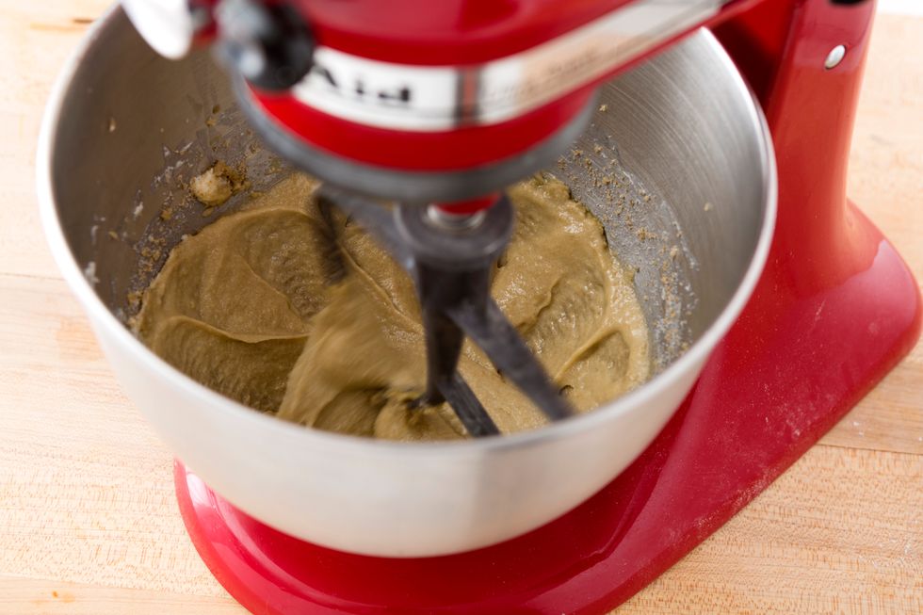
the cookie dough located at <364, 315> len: 177 mm
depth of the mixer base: 522 mm
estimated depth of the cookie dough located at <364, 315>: 542 mm
